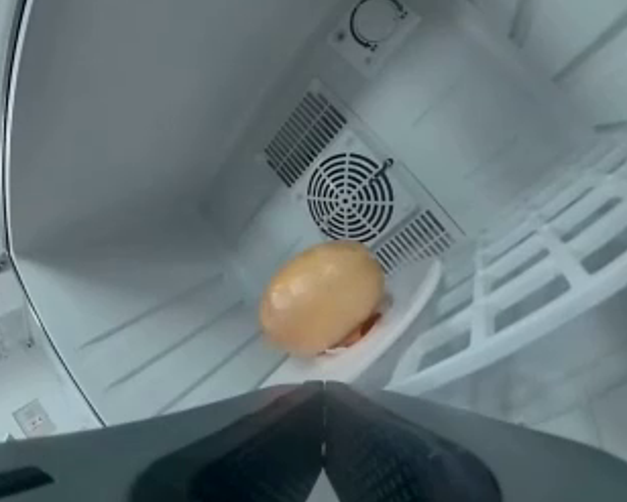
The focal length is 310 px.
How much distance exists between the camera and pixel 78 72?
0.139 m

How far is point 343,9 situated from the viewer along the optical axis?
21.2 centimetres

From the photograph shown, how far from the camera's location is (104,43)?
136 millimetres

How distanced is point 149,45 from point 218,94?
8.3 centimetres

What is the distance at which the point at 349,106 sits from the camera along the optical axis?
0.790ft

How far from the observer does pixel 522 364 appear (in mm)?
235

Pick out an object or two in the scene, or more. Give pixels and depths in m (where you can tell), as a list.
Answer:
- white plate [414, 293]
- round fan grille [351, 196]: 0.265 m
- white slatted shelf [601, 246]: 0.070 m

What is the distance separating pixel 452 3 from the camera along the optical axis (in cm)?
16.9

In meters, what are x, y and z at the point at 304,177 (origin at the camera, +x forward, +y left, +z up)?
(0.283, 0.009, 0.069)

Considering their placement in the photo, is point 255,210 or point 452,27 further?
point 255,210

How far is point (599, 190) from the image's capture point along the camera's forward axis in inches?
3.78

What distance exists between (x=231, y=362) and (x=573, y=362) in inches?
12.34

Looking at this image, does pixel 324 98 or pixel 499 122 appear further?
pixel 324 98

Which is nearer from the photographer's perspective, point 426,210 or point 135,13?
point 135,13

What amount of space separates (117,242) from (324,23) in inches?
11.28

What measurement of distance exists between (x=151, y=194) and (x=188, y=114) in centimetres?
9.9

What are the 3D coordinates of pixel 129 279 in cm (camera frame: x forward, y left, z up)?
(27.5, 17.7, -2.9)

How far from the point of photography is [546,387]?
22.0 cm
